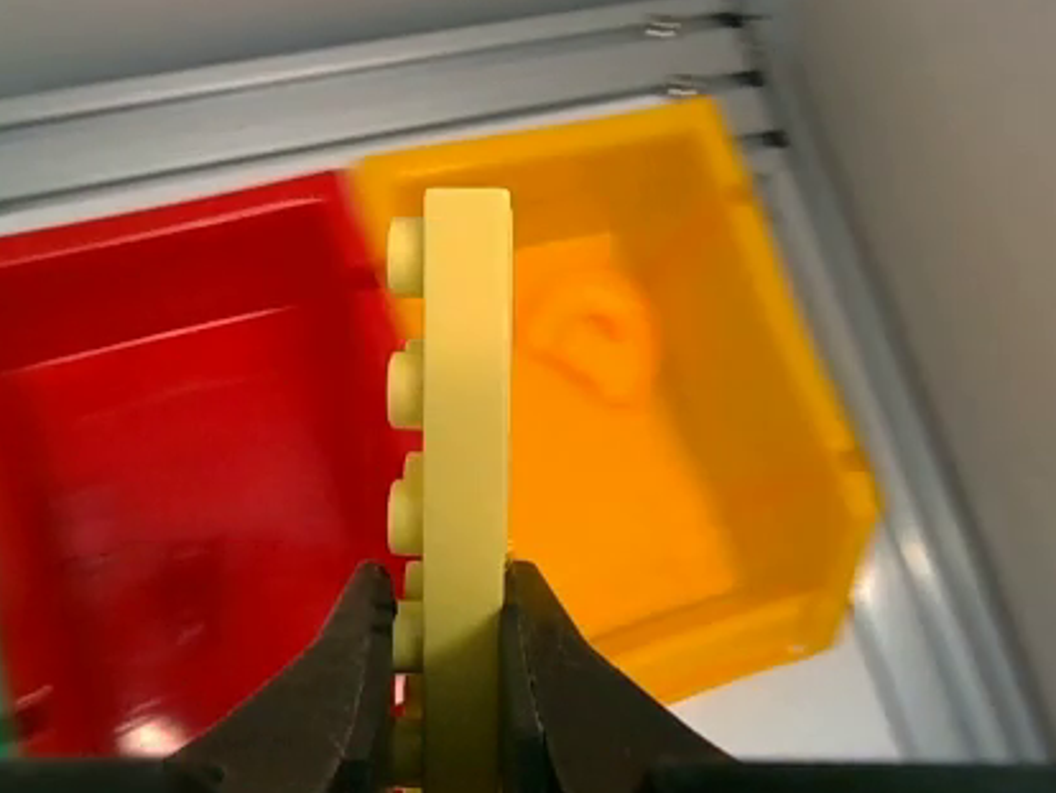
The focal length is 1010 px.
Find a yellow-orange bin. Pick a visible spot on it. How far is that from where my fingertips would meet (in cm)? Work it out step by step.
Where the fingertips would meet: at (445, 585), depth ≈ 14.9 cm
Yellow-orange bin: at (692, 498), depth ≈ 36.2 cm
Ahead = object depth - fingertip depth = 36.2 - 14.9 = 21.3 cm
Right of the fingertips ≈ 8.6 cm
Down from the fingertips ≈ 0.2 cm
Straight-line distance = √(ahead² + right² + down²) = √(21.3² + 8.6² + 0.2²) = 23.0 cm
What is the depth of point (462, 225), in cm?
10.9
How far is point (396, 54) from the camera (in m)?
0.41
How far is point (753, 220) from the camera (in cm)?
31.3
